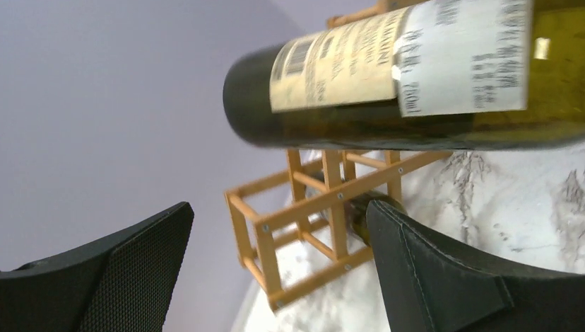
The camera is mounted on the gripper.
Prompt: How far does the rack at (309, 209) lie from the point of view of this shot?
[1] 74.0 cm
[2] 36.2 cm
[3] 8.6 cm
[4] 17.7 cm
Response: [2] 36.2 cm

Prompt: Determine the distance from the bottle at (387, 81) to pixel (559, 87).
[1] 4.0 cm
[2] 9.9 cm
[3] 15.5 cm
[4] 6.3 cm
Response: [4] 6.3 cm

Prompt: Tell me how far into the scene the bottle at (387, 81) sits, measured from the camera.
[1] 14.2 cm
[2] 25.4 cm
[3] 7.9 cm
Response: [1] 14.2 cm

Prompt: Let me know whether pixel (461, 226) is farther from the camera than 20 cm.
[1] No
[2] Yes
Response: [2] Yes

